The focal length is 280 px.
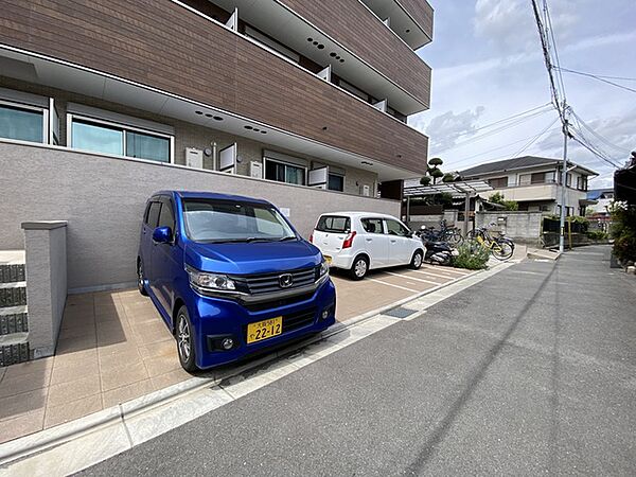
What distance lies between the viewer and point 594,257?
13.3 m

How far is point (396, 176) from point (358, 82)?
4.68m

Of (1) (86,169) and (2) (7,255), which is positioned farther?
(1) (86,169)

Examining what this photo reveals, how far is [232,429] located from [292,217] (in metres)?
5.99

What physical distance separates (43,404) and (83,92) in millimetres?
5971

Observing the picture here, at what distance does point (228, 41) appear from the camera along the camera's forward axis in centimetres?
648

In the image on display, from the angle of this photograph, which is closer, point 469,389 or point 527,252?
point 469,389

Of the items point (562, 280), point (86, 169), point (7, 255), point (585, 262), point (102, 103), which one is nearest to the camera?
point (7, 255)

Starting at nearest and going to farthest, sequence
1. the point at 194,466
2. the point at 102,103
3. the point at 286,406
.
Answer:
the point at 194,466
the point at 286,406
the point at 102,103

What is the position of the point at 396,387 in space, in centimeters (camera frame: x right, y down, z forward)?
(71, 133, 252)

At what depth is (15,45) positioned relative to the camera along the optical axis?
13.9 feet

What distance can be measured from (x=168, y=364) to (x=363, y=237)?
186 inches

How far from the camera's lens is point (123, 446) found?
1.81 meters

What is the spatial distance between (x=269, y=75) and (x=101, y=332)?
6775 millimetres

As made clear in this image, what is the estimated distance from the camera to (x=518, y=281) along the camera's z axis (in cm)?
731

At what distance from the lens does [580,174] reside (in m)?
28.2

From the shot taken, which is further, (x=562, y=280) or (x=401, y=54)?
(x=401, y=54)

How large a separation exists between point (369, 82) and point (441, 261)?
24.8ft

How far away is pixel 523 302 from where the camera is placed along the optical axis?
5320 millimetres

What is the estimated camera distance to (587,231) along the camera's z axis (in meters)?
21.6

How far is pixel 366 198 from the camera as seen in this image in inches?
397

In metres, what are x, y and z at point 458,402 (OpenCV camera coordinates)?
(1.16, 1.36, 2.33)

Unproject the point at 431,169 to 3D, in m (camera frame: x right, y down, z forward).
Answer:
(10.68, -6.51, 26.44)
